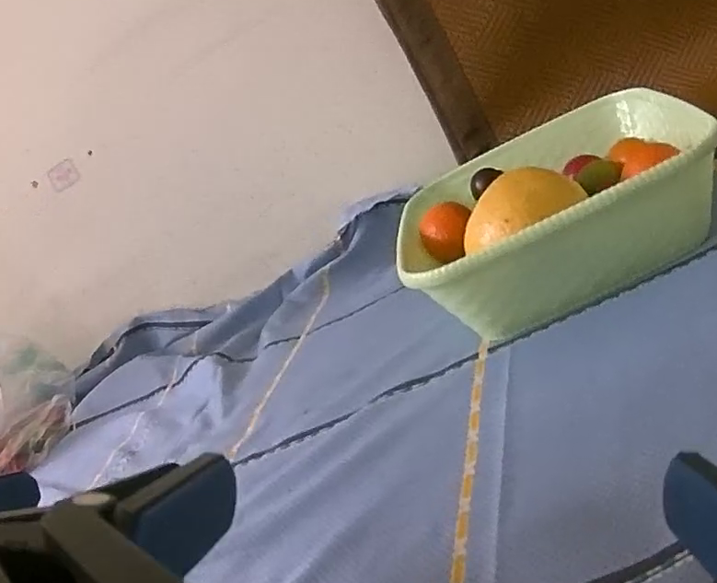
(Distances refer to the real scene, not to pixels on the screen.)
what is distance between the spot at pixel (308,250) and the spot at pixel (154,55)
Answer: 23.0 centimeters
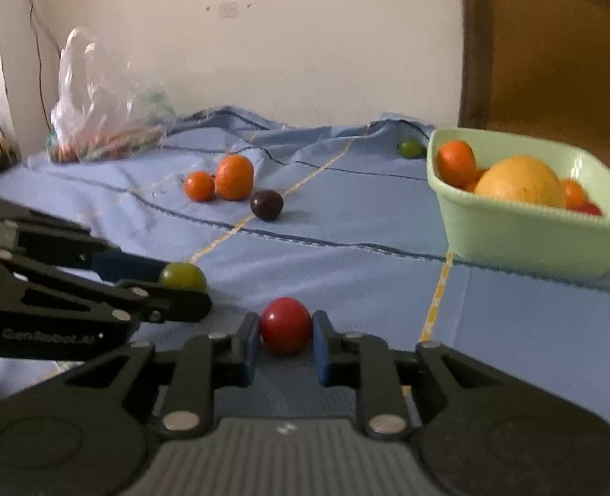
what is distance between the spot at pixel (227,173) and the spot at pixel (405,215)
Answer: 15.6 centimeters
